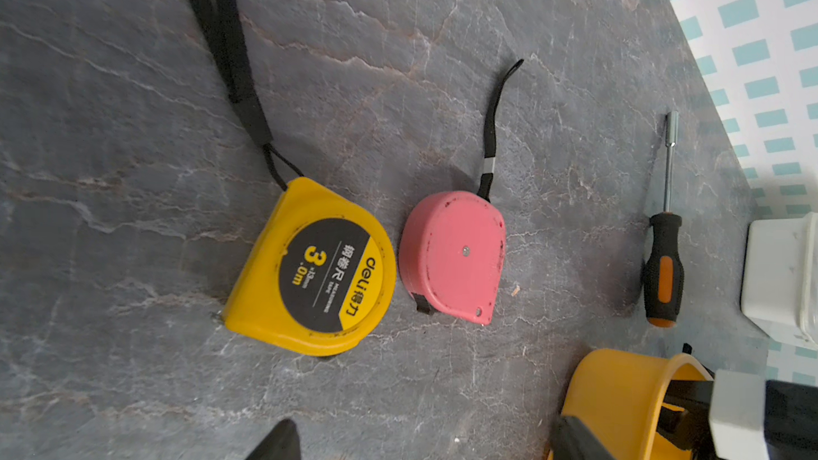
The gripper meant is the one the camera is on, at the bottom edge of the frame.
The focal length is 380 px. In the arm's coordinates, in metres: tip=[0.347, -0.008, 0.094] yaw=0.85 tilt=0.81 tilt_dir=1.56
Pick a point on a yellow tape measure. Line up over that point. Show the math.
Yellow tape measure: pixel (313, 290)
Going straight down, the gripper lands at: (302, 361)
Gap right in the picture ~ -0.006 m, ignoring height (the point only appears right of the landing spot because of the viewpoint)
Gap up in the picture ~ 0.031 m
Picture right, in the arm's axes = (cos(yaw), sin(yaw)) = (cos(0.85), sin(0.85)) = (0.660, 0.751)
Picture up, in the arm's axes = (-sin(yaw), cos(yaw)) = (-0.751, 0.660)
Move = gap right * picture right + gap up * picture up = -0.006 * (0.660, 0.751) + 0.031 * (-0.751, 0.660) = (-0.027, 0.016) m
New position = tip + move = (0.347, -0.008) + (-0.027, 0.016) = (0.320, 0.008) m
Length of the move = sqrt((-0.027)**2 + 0.016**2) = 0.031 m
Lined up before moving (within 0.02 m)? 0.031 >= 0.02, so no
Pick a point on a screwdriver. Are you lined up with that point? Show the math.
Screwdriver: pixel (661, 276)
Going straight down, the gripper lands at: (302, 361)
Gap right in the picture ~ 0.313 m
Gap up in the picture ~ 0.014 m
Picture right, in the arm's axes = (cos(yaw), sin(yaw)) = (cos(0.85), sin(0.85)) = (0.660, 0.751)
Picture up, in the arm's axes = (-sin(yaw), cos(yaw)) = (-0.751, 0.660)
Move = gap right * picture right + gap up * picture up = 0.313 * (0.660, 0.751) + 0.014 * (-0.751, 0.660) = (0.196, 0.244) m
New position = tip + move = (0.347, -0.008) + (0.196, 0.244) = (0.543, 0.236) m
Length of the move = sqrt(0.196**2 + 0.244**2) = 0.313 m
Lined up (within 0.02 m)? 0.313 >= 0.02, so no
